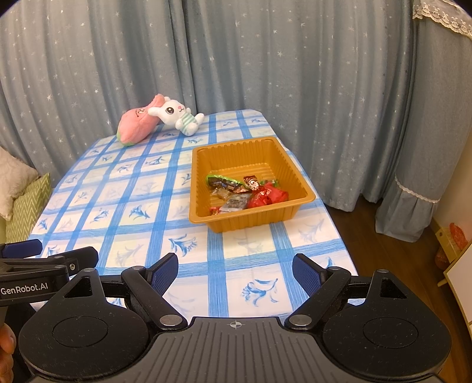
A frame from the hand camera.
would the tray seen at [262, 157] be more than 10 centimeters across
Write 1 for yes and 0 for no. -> 1
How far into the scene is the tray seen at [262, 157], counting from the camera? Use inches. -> about 22.6 inches
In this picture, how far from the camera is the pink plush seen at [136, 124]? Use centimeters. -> about 71.9 centimeters
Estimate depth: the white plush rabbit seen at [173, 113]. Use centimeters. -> about 70.2 centimeters
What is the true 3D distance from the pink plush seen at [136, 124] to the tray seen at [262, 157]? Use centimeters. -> about 48.8 centimeters
